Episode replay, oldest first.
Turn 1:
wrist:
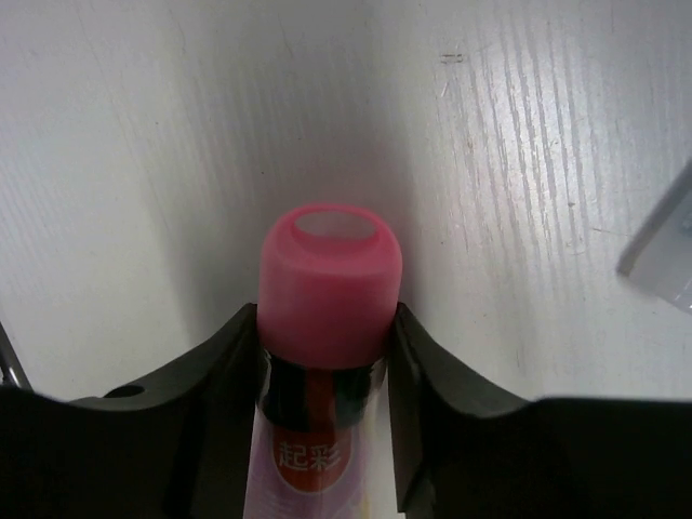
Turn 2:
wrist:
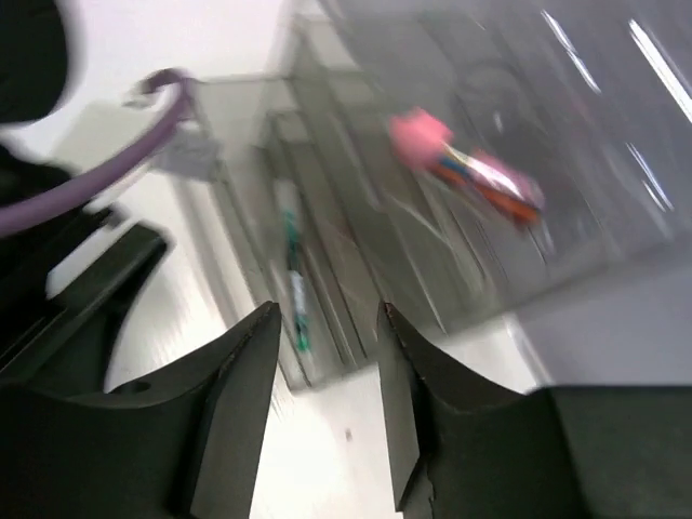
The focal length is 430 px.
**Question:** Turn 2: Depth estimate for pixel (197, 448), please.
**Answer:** Close to 0.065 m.

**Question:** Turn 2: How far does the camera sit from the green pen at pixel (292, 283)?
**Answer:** Approximately 0.394 m.

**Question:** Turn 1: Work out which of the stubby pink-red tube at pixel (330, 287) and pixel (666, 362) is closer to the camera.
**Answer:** The stubby pink-red tube at pixel (330, 287).

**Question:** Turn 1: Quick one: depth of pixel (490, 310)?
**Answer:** About 0.144 m.

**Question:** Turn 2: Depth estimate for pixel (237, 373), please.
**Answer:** It's 0.090 m away.

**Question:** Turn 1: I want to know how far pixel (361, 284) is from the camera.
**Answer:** Somewhere near 0.116 m.

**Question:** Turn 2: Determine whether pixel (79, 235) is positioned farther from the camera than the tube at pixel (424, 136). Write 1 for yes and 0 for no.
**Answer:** 0

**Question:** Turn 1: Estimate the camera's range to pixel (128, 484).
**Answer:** 0.061 m.

